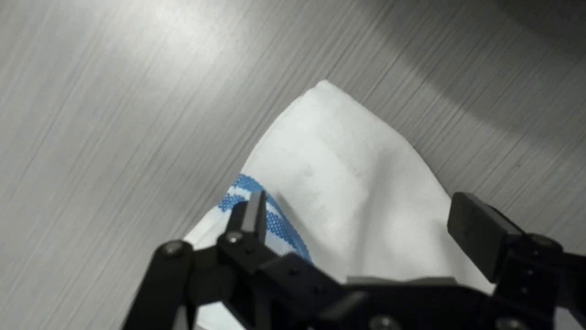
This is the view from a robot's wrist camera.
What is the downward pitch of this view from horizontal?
~79 degrees.
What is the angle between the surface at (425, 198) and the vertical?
~75 degrees.
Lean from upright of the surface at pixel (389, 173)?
~60 degrees.
